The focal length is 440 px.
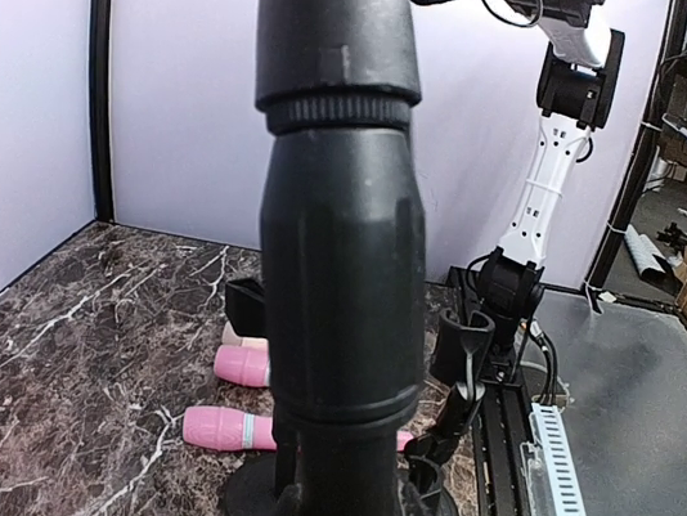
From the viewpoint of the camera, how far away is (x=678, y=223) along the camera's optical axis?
349.6cm

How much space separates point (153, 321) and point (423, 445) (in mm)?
432

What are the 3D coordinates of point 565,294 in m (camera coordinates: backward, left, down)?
(-0.791, -0.435, 0.069)

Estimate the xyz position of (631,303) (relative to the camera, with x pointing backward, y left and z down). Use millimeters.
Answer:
(-791, -605, 91)

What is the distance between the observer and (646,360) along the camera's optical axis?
2.043 feet

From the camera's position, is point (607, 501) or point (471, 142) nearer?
point (607, 501)

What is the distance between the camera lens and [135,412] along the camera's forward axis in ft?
1.401

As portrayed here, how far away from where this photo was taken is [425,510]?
0.245 ft

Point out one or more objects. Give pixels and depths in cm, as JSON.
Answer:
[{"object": "pole", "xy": [338, 281], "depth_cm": 5.5}]

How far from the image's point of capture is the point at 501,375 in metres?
0.552

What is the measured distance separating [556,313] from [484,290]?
0.258 metres

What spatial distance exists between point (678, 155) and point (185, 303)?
87.0 cm

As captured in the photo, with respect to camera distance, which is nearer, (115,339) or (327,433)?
(327,433)

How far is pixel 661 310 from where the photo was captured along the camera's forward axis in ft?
2.580

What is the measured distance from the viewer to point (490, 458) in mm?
438

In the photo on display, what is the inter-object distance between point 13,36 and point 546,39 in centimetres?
84.6

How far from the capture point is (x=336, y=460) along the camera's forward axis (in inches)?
2.40

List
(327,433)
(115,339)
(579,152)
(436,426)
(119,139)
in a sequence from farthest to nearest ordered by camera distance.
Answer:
(119,139) > (115,339) > (579,152) > (436,426) > (327,433)
